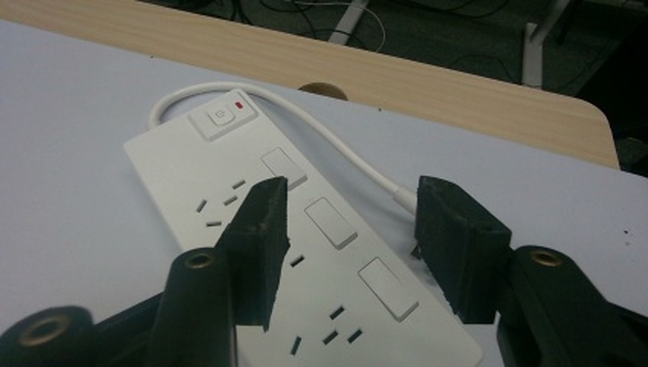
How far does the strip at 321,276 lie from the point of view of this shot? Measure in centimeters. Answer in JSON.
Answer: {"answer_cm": 16.3}
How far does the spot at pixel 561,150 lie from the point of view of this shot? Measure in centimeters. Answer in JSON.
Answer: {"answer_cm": 27.5}
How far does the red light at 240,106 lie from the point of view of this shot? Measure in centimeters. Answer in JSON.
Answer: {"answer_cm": 21.8}
